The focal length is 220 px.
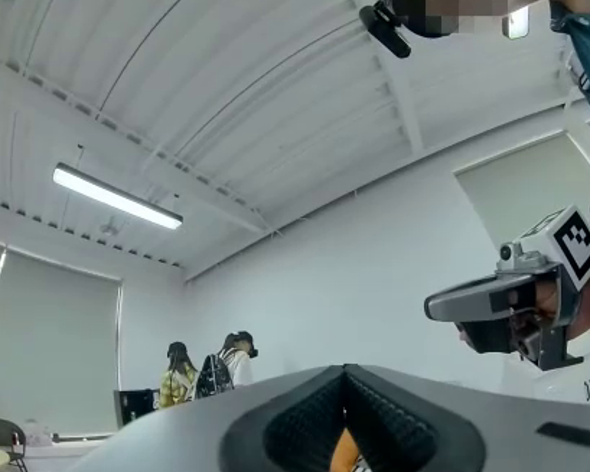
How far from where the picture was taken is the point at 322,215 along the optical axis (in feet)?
7.649

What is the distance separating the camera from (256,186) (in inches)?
85.50

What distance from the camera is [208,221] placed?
2556 mm

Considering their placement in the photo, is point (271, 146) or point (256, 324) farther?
point (256, 324)

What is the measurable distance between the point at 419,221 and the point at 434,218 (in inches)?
5.52

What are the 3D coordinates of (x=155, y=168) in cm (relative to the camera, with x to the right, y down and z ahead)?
(-112.2, -54.3, 162.7)

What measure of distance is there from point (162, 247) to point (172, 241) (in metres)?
0.232

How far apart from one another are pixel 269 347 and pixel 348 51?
8.711ft

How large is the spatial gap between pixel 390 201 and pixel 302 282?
119.3 cm

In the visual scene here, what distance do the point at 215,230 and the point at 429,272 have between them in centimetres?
241.0

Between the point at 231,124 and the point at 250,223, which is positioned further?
the point at 250,223

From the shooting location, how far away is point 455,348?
47.12 inches

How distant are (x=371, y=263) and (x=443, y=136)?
4.463 feet

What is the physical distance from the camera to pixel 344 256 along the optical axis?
6.621 feet

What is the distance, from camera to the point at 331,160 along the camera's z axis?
1.977 metres

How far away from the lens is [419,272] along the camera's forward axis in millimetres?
1554

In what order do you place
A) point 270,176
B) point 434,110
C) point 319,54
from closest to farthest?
point 319,54 < point 434,110 < point 270,176

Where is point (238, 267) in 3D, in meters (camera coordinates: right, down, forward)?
(-0.745, 0.410, 2.865)

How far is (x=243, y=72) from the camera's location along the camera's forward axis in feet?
4.073

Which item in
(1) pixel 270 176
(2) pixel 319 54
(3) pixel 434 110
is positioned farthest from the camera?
(1) pixel 270 176

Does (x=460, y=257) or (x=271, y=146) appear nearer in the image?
(x=460, y=257)

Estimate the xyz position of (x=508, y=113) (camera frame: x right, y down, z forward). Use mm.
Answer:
(1926, -1240, 1315)

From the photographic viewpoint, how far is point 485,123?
142.2 centimetres
